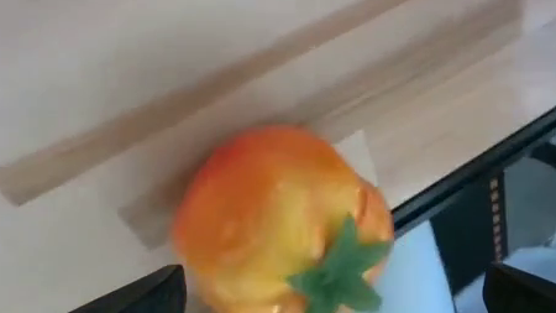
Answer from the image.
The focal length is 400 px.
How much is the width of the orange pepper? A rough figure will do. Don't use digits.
seven centimetres

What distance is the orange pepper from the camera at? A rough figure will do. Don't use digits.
twelve centimetres

